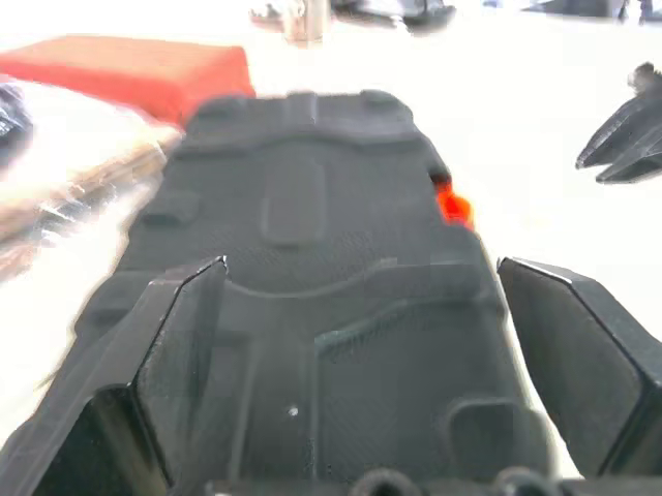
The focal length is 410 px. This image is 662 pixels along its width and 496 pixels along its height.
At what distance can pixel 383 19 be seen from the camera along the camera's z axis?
53.8cm

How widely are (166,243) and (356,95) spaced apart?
0.567ft

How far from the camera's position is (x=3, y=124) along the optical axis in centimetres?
25.8

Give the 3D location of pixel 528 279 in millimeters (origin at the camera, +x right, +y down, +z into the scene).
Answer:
(43, 6, 89)

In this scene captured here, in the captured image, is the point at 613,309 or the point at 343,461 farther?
the point at 343,461

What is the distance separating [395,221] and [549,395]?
10.7 centimetres

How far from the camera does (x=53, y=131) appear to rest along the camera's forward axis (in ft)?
0.865

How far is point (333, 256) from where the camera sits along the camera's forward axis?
16.0 centimetres

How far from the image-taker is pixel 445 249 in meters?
0.160

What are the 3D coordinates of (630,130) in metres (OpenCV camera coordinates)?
(0.143, -0.057, 0.192)

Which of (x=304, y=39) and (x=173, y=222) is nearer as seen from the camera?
(x=173, y=222)

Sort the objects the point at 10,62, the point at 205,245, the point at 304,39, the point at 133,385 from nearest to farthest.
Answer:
the point at 133,385, the point at 205,245, the point at 10,62, the point at 304,39

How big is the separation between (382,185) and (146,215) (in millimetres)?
111

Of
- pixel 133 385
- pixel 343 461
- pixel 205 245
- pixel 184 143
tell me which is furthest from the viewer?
pixel 184 143

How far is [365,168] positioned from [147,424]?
17.0 cm

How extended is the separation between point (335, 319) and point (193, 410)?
0.066 meters

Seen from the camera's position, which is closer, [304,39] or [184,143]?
[184,143]

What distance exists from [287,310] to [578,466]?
9.2cm

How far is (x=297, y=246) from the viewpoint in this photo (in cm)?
16.6

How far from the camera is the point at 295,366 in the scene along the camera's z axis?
0.124m

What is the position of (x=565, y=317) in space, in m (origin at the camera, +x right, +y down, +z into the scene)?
(0.043, 0.013, 0.075)

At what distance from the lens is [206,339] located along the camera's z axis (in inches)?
3.37

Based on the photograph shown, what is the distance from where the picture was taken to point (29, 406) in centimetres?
14.8
